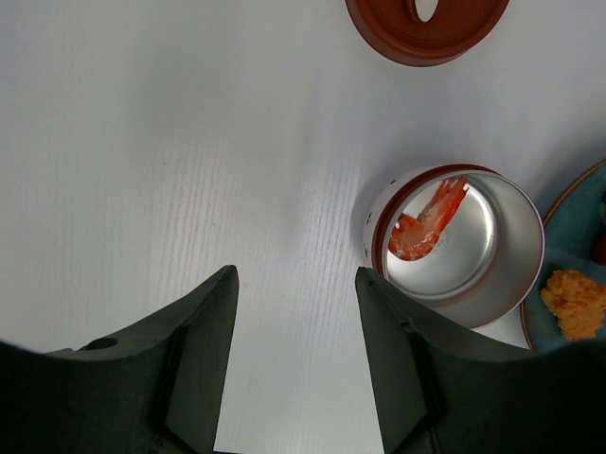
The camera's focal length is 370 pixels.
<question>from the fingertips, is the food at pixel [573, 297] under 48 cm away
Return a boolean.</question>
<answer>True</answer>
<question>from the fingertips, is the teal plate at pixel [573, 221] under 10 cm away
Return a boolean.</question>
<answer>False</answer>
